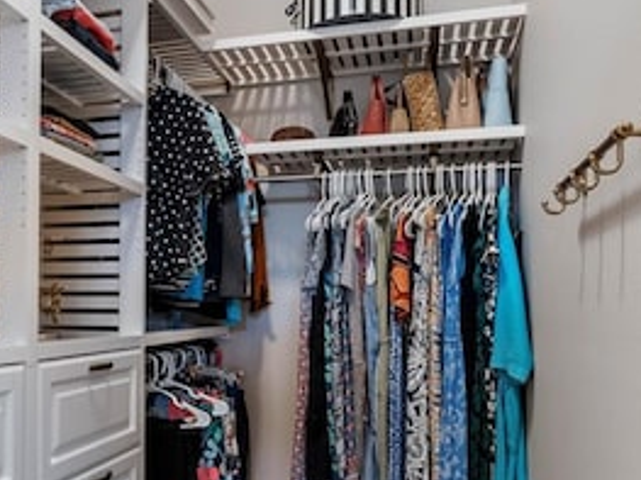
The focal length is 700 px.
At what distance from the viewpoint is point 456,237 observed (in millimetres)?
2259

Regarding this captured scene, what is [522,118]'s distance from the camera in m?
2.44

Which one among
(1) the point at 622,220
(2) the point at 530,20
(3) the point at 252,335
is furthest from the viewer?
(3) the point at 252,335

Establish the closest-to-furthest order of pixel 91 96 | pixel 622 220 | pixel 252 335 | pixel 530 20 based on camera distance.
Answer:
pixel 622 220 < pixel 91 96 < pixel 530 20 < pixel 252 335

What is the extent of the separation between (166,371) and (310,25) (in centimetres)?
124

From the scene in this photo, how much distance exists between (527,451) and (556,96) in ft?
3.30

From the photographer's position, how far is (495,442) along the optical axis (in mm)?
2147

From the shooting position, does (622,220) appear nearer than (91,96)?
Yes

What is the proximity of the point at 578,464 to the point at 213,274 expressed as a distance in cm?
124

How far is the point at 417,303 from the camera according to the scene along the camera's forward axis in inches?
88.3

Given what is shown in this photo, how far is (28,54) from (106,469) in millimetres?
985

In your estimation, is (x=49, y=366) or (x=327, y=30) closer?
(x=49, y=366)

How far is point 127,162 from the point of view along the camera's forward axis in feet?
6.36

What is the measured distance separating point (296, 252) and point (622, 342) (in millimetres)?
1697

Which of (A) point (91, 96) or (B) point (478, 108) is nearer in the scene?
(A) point (91, 96)

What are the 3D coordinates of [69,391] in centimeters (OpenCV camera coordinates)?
(-57, 34, 150)

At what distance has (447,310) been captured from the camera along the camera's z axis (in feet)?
7.23

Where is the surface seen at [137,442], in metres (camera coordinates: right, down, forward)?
(-0.51, 0.56, 1.84)

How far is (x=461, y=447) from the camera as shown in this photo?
84.3 inches

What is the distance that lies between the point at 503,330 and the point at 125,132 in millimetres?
1224

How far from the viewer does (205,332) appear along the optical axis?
241 cm

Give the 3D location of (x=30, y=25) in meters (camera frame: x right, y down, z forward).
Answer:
(-0.60, -0.44, 1.43)

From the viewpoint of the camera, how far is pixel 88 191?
198 centimetres
